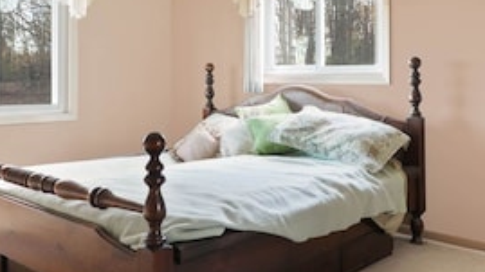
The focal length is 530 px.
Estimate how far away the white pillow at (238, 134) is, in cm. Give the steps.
Edge pixels: (233, 117), (233, 156)
True size ≈ 30.6 cm
Apparent size = 156 - 117 = 39 px
Depth = focal length · true size / apparent size = 530 · 30.6 / 39 = 415.8 cm
